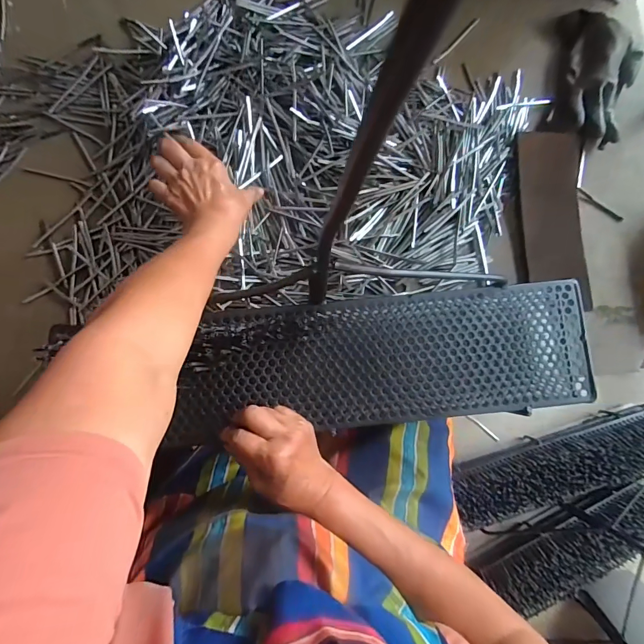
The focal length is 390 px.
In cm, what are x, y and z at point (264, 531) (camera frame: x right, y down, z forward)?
(-5.2, 18.8, 35.6)

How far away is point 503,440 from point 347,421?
2.470ft

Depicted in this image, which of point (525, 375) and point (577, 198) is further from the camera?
point (577, 198)

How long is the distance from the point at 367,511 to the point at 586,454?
2.491 feet

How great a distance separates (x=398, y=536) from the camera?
0.39 m

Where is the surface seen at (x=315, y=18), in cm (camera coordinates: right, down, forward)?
(-1.0, -45.1, 57.8)

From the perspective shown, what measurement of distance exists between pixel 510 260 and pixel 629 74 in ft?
1.03

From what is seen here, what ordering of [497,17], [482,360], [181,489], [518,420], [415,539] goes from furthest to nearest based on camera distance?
1. [518,420]
2. [497,17]
3. [181,489]
4. [482,360]
5. [415,539]

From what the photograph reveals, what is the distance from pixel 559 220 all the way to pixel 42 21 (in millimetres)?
779

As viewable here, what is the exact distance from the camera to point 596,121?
527mm

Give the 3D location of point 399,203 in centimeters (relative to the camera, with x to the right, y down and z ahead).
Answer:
(10.8, -16.4, 53.8)

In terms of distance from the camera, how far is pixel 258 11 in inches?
22.15

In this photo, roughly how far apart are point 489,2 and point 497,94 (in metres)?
0.15

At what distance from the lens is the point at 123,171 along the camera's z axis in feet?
1.77

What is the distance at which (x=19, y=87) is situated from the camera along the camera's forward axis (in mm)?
559

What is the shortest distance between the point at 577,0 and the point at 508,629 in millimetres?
816

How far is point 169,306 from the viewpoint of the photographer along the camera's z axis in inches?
11.95

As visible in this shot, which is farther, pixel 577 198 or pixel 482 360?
pixel 577 198

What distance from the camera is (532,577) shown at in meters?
0.89

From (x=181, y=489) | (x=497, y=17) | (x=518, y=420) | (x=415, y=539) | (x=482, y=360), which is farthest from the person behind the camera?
(x=518, y=420)

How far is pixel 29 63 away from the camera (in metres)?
0.56

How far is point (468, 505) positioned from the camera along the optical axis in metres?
0.89
